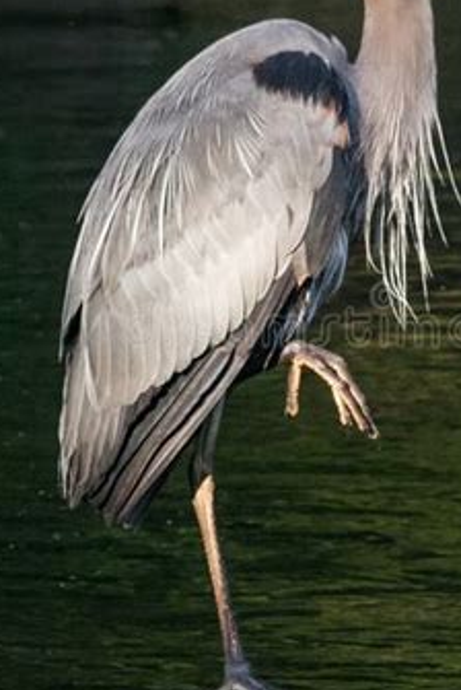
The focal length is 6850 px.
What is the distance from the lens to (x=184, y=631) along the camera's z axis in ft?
61.8

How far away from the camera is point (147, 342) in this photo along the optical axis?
54.1 ft

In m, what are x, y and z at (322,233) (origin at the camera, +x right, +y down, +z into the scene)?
(0.22, -0.27, 16.62)

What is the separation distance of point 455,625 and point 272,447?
4733 millimetres

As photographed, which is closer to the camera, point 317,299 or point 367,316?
point 317,299

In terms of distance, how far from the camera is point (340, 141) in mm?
16762

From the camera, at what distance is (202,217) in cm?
1656

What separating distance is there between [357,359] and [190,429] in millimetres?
10121

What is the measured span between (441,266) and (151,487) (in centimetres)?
1339

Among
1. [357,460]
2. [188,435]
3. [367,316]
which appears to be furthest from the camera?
[367,316]

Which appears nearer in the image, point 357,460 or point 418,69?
point 418,69

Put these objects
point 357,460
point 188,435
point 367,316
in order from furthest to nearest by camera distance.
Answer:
point 367,316, point 357,460, point 188,435

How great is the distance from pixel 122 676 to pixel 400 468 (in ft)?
15.1

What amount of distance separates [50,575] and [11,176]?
514 inches

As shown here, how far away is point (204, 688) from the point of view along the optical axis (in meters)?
17.5

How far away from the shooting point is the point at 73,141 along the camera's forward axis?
3463cm

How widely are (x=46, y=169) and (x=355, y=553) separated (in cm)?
1307

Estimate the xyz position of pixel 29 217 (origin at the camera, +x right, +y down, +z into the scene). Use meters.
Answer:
(-0.91, -0.58, 31.03)

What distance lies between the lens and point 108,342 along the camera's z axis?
16.5 m

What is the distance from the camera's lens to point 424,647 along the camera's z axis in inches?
717

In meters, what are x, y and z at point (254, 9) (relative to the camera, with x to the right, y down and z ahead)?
(0.15, -2.09, 42.68)

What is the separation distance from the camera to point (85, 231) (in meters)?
16.7
